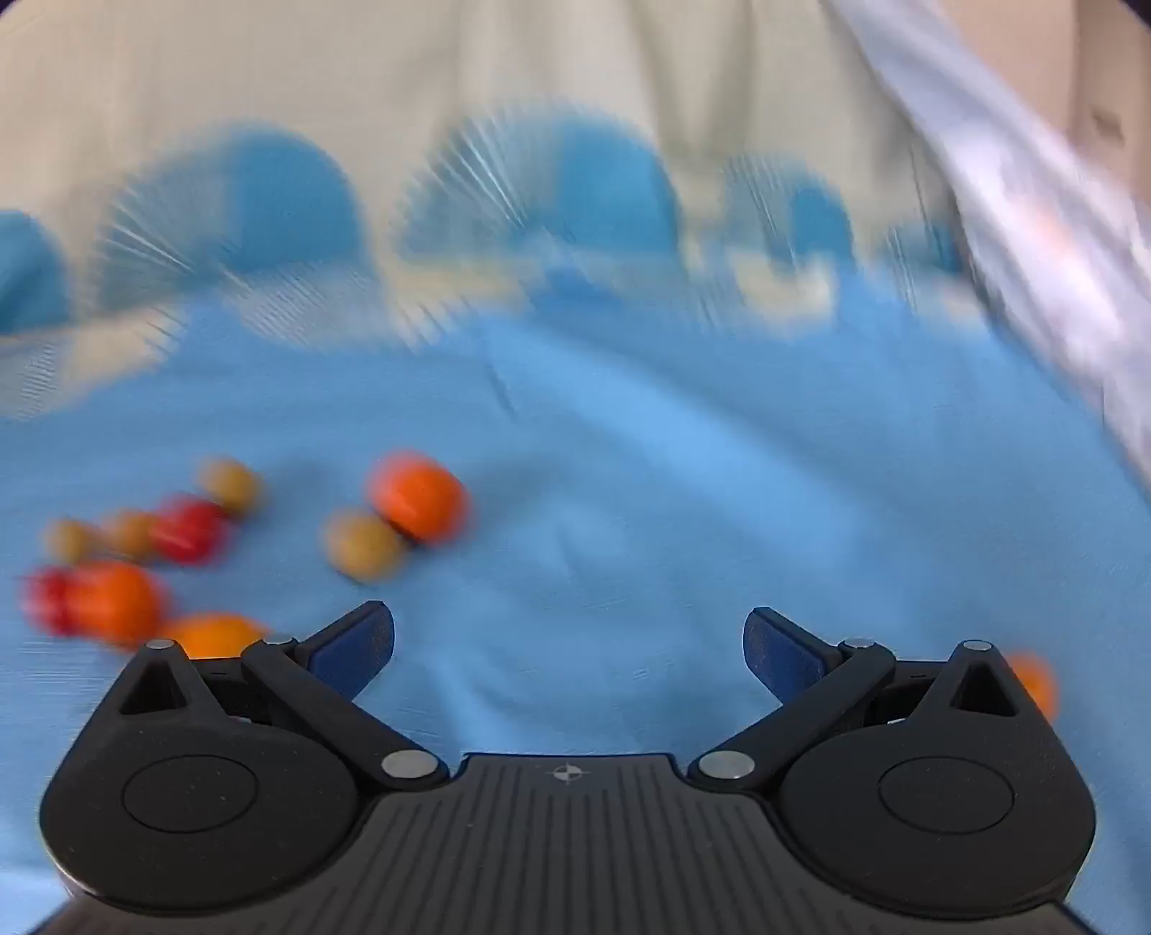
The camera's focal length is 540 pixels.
When adding a border on one side to centre the tan fruit seen at x=364, y=544, which side is left without a border, left or right?
A) left
B) right
Answer: B
Is the tan fruit seen at x=364, y=544 lost if only the right half of the frame is kept?
A) yes
B) no
Answer: A
